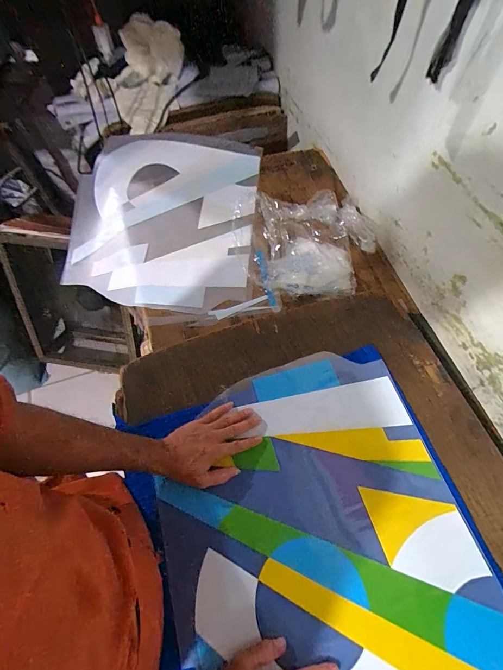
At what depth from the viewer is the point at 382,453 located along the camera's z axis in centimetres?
57.9

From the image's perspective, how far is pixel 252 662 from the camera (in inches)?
16.90

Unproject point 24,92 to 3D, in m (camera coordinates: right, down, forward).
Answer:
(-0.900, -0.960, 1.311)

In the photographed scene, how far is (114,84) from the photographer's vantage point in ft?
3.631

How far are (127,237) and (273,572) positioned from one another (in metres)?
0.782

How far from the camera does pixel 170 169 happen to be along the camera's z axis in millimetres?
923

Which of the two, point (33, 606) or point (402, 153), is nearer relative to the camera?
point (33, 606)

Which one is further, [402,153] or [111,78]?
[111,78]

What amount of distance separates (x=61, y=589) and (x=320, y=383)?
0.478 metres

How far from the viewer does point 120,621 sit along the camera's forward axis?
31.4 centimetres

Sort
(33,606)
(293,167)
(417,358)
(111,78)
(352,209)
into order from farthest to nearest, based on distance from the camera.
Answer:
(111,78) → (293,167) → (352,209) → (417,358) → (33,606)

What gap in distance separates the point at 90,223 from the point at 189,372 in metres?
0.543

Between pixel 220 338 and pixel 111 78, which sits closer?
pixel 220 338

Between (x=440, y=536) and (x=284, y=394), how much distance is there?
32.8 centimetres

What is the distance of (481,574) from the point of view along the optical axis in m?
0.493

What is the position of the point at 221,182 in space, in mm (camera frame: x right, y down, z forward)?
(-82, -422, 917)

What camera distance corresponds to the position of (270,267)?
2.597 ft

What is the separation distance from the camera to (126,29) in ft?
3.286

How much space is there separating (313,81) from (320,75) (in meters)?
0.038

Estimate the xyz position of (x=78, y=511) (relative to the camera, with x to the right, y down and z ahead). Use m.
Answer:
(-0.188, 0.192, 0.360)

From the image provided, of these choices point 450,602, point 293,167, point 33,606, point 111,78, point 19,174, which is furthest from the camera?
point 19,174

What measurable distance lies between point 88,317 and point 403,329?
4.474ft

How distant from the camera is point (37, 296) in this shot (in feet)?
4.667
